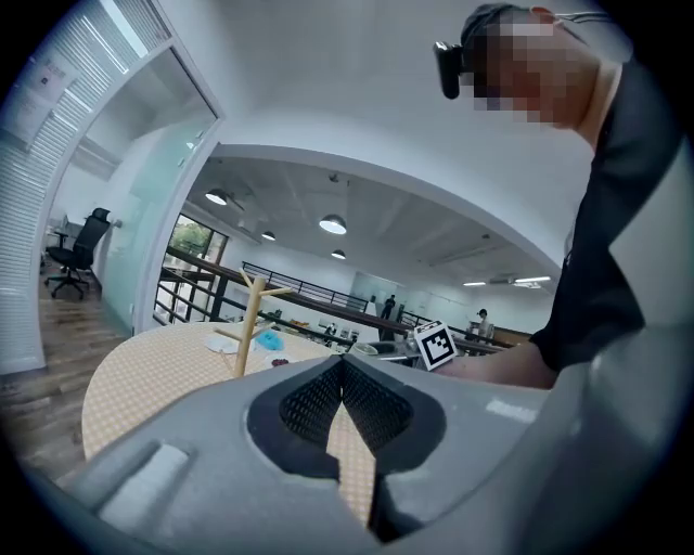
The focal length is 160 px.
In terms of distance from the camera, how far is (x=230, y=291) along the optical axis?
6401 millimetres

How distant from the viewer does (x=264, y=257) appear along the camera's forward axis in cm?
665.8

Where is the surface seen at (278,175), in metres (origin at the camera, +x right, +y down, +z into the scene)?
(-1.639, -2.532, 3.601)

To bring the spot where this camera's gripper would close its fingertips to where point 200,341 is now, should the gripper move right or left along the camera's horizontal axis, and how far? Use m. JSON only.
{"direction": "left", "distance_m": 0.554}

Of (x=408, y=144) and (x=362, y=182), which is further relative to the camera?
(x=362, y=182)

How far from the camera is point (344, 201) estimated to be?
13.786 feet

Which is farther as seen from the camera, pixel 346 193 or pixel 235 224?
pixel 235 224

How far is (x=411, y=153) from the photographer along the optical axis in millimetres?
1193

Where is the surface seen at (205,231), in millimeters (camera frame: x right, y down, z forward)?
(-5085, -1621, 4902)

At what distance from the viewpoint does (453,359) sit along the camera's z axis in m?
0.257

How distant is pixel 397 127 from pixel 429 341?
184.6 centimetres

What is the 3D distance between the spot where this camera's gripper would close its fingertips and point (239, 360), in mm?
285

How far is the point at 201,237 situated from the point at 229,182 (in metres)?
2.544

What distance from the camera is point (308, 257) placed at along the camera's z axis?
265.79 inches

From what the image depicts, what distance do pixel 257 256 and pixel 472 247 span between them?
26.337 feet

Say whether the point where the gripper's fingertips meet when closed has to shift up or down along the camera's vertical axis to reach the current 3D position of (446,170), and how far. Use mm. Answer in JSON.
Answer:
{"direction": "up", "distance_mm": 998}

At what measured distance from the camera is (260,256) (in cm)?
665.1

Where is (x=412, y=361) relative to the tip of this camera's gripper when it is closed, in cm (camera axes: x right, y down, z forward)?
(11.5, 10.0, 14.9)

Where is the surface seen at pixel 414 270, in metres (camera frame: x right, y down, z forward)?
(3.063, -0.203, 6.680)

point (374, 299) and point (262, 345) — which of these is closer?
point (262, 345)

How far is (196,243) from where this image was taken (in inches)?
183.09

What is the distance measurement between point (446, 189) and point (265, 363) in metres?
1.710

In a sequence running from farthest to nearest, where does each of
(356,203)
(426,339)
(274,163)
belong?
(356,203)
(274,163)
(426,339)

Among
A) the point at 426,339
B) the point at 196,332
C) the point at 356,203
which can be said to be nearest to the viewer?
the point at 426,339

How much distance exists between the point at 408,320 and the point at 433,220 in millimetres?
4571

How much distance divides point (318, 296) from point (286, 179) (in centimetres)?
456.5

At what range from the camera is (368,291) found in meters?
6.947
